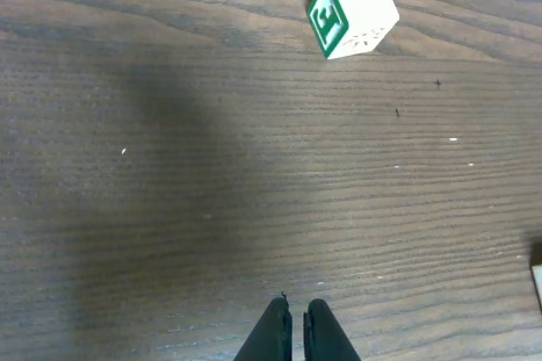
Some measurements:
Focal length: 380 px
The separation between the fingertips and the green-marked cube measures 14.0 centimetres.
